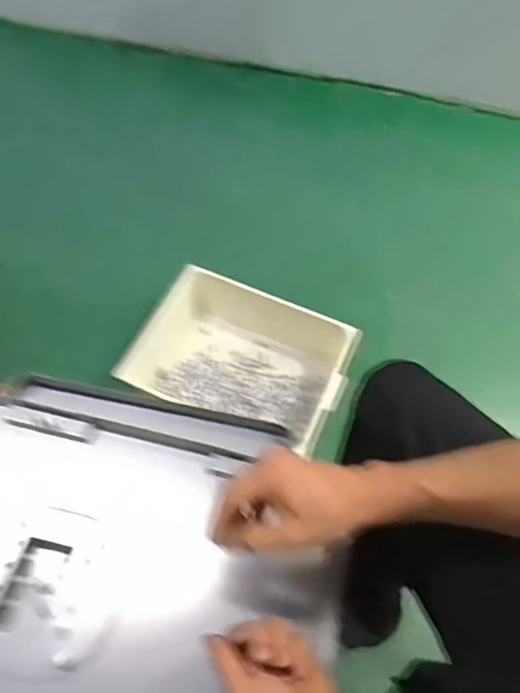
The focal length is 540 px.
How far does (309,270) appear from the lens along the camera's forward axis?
1813 mm

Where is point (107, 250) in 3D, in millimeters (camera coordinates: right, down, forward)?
(-433, -272, 1541)

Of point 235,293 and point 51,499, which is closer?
point 51,499

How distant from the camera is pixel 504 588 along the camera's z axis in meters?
0.470

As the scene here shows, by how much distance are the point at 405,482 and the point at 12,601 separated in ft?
1.313

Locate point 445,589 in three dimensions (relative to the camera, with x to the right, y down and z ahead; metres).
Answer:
(0.169, 0.221, 0.495)

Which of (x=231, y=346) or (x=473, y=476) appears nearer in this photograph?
(x=473, y=476)

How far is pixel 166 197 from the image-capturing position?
1.530 m

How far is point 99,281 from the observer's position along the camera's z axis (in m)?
1.497

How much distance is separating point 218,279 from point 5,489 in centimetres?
61.2

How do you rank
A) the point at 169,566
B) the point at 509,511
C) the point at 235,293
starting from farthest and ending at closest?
the point at 235,293
the point at 169,566
the point at 509,511

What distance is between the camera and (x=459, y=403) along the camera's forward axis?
1.804 ft

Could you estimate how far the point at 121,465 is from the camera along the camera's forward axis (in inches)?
23.49

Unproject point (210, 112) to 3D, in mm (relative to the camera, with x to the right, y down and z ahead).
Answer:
(-141, -669, 1552)

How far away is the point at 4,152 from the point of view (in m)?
1.408

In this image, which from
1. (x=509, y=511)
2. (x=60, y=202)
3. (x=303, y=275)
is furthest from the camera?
(x=303, y=275)

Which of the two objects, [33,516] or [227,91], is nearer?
[33,516]

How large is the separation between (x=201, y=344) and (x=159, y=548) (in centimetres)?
59.4

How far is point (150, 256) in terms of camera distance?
5.217 feet

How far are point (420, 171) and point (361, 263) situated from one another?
32.2 cm

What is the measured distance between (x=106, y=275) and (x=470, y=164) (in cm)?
107.7

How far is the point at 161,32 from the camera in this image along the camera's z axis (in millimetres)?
1597

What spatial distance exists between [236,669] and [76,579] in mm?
201
